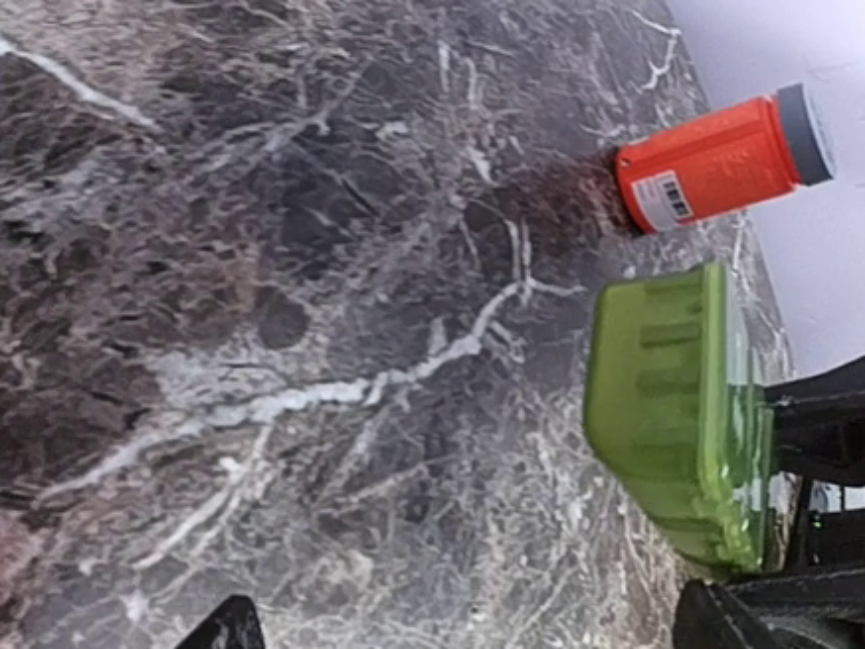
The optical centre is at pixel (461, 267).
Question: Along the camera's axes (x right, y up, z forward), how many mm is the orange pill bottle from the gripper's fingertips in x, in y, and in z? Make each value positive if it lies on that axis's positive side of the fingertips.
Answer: (122, 104, 221)

